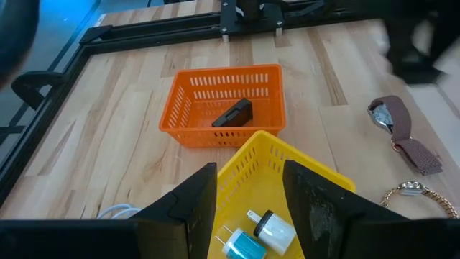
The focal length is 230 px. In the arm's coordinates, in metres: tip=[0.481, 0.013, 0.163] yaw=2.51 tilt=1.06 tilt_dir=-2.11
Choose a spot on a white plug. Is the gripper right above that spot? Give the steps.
White plug: at (272, 229)
Spot straight below the gripper: (267, 248)
Gap right in the image ≈ 0.006 m
Gap up in the image ≈ 0.016 m
Image right, in the arm's axes = (cos(yaw), sin(yaw)) = (cos(2.51), sin(2.51)) = (-0.807, 0.590)
Image up, in the arm's axes = (-sin(yaw), cos(yaw)) = (-0.590, -0.807)
Move = gap right × image right + gap up × image up = 0.006 × (-0.807, 0.590) + 0.016 × (-0.590, -0.807) = (-0.014, -0.009) m
Goal = tip + move = (0.481, 0.013) + (-0.014, -0.009) = (0.467, 0.004) m
Distance to move = √((-0.014)² + (-0.009)²) = 0.017 m
Lined up (within 0.02 m)? 0.017 < 0.02, so yes
